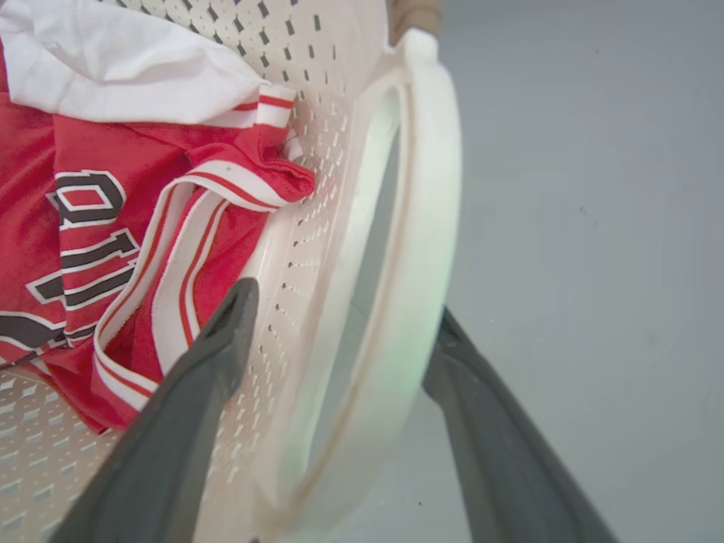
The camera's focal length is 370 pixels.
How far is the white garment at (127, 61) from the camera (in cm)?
20.1
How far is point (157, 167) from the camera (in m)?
0.21
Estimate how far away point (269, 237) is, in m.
0.22
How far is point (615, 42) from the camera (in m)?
0.28
